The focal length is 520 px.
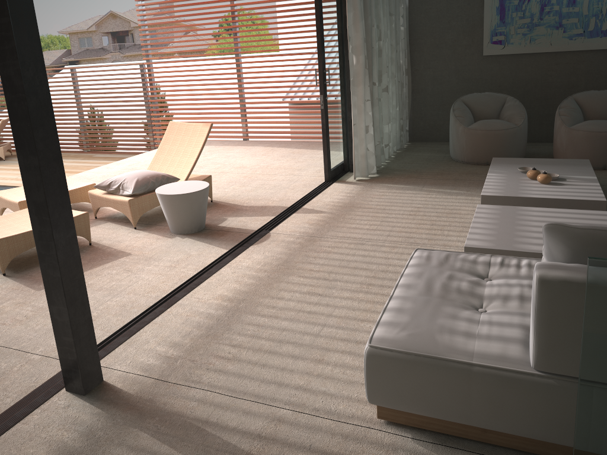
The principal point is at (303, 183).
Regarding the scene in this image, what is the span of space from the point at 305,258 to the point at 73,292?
1849 millimetres

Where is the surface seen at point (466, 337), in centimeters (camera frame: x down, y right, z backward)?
(60, 63, -202)

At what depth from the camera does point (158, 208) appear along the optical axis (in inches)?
216

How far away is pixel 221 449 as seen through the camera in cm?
207

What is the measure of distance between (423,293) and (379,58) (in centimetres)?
447

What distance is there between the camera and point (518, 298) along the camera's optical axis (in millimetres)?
2261

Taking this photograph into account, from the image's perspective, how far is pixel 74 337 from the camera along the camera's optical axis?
7.82 ft

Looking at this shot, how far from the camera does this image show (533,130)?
7.33m

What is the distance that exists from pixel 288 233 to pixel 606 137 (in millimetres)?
3688

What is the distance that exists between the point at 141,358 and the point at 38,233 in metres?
0.88

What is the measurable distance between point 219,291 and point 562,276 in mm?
2263

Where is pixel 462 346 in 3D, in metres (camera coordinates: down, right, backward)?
(0.62, 0.60, -1.97)

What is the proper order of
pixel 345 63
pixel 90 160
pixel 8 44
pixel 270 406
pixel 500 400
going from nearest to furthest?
pixel 500 400 → pixel 8 44 → pixel 270 406 → pixel 345 63 → pixel 90 160

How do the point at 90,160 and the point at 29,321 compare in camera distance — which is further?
the point at 90,160

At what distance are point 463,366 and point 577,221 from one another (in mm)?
2126

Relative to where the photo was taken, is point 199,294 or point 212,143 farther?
point 212,143

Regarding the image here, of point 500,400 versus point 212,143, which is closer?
point 500,400

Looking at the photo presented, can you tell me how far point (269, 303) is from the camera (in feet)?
10.6

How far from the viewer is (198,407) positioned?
232 centimetres

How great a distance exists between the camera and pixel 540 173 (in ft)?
14.7

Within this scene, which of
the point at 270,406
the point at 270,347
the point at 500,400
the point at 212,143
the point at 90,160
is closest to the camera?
the point at 500,400

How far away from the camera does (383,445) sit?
2.03m

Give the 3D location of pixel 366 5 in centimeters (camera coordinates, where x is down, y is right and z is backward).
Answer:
(-197, 69, -581)
